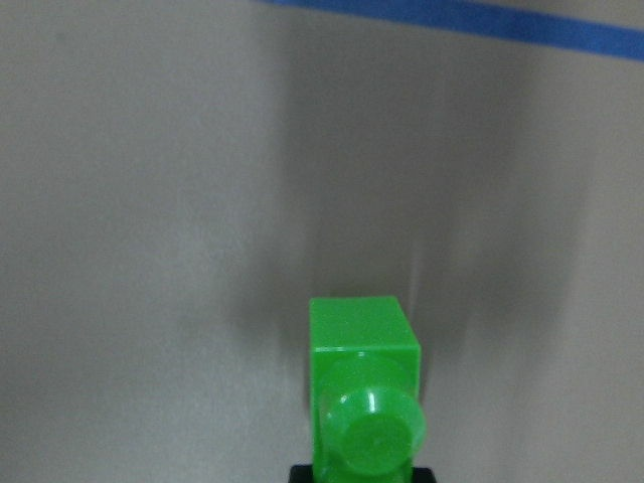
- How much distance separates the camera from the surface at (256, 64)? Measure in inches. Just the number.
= 6.3
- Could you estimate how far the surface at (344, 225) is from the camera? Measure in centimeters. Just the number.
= 17.2
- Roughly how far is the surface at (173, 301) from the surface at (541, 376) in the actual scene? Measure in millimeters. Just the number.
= 149
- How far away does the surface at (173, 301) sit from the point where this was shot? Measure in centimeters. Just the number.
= 17.3
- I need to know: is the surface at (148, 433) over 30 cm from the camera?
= Nope.
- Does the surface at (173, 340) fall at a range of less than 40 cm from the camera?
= Yep.
